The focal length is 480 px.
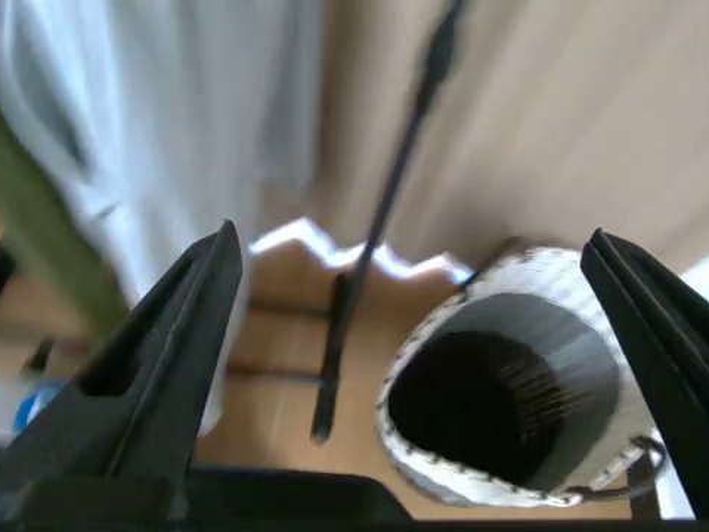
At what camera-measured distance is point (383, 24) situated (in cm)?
66.8

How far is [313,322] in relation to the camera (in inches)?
42.89

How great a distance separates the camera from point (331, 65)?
2.439 feet

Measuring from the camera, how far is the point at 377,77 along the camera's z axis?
756 mm

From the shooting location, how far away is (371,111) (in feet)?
2.71

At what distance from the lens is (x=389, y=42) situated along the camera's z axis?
693mm

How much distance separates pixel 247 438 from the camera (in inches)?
38.47

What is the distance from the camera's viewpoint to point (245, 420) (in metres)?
0.99
